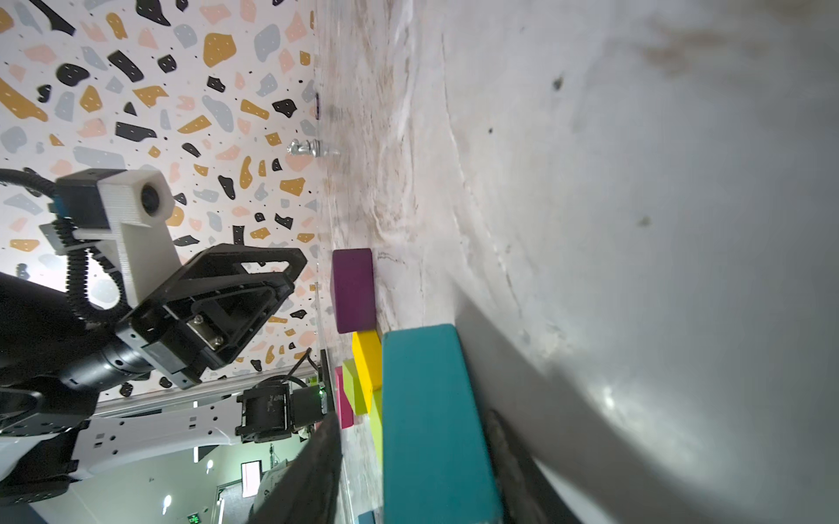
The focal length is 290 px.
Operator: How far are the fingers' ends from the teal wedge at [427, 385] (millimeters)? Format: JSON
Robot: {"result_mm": 13}
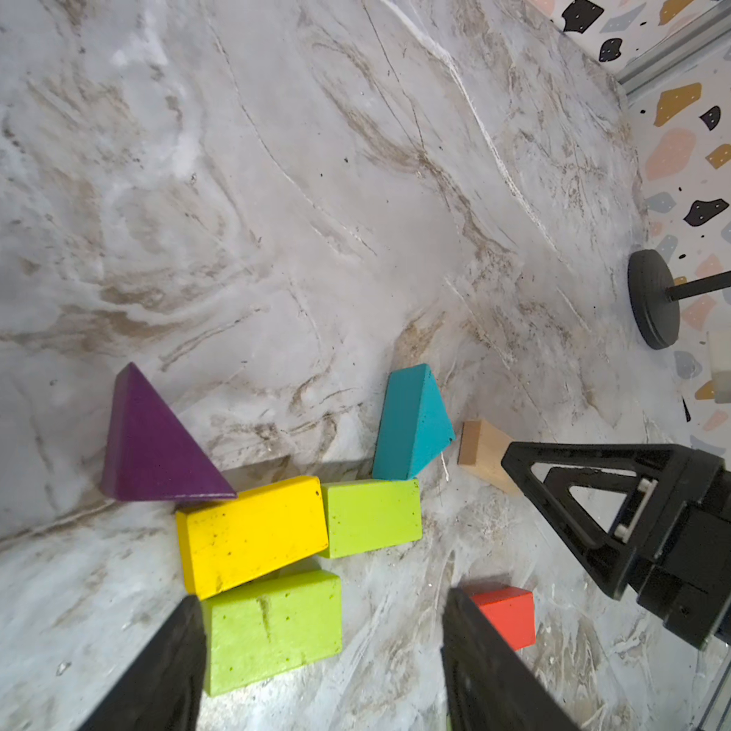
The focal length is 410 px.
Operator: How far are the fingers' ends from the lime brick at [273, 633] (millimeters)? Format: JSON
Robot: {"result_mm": 83}
